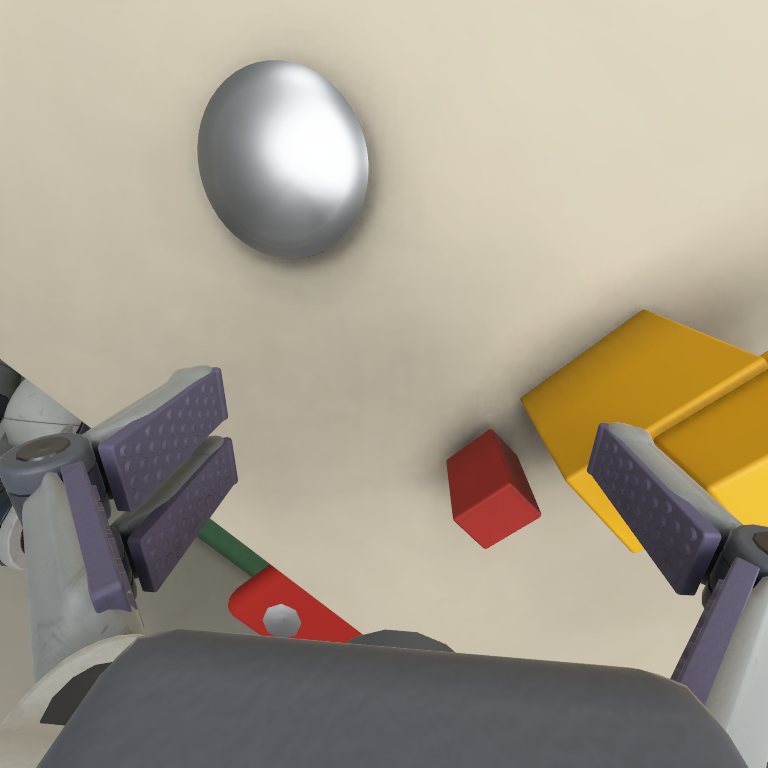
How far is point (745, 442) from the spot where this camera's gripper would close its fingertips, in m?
0.121

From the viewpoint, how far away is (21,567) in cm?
48.3

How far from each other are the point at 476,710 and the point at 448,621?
15.56 inches

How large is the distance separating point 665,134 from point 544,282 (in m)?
0.089

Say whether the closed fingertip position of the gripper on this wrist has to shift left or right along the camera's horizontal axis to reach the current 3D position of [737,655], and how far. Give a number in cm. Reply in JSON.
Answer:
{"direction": "right", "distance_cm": 4.5}

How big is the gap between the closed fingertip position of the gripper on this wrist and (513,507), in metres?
0.115

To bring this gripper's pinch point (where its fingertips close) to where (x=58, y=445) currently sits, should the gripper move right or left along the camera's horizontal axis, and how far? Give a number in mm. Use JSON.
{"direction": "left", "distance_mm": 74}

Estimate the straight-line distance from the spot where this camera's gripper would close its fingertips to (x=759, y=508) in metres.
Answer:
0.128

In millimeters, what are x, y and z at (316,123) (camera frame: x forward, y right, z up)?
(189, -33, 126)

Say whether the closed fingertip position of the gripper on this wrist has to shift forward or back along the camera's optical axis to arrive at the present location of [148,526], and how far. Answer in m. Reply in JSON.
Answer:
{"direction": "back", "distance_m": 0.034}

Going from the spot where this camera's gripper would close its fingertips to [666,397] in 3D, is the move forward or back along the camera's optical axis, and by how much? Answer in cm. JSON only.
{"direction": "forward", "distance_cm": 4.2}

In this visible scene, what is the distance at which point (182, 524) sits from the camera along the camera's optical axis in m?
0.109

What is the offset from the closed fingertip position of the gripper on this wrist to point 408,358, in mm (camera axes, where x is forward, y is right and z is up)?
(127, 9, 34)

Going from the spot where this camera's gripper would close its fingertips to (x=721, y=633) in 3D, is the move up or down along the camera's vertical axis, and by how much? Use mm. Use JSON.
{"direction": "down", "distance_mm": 21}

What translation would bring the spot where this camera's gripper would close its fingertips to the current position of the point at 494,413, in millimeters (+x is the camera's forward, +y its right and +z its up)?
(138, 68, -3)

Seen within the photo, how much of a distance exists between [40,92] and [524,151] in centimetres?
26.5

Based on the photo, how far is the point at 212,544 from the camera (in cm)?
138.0

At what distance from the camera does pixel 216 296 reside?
0.252 metres

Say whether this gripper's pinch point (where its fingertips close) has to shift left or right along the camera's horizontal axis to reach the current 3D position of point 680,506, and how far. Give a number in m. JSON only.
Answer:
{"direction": "right", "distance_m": 0.059}

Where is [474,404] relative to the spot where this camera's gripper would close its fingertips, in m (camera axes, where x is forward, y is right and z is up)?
(0.136, 0.054, 0.003)
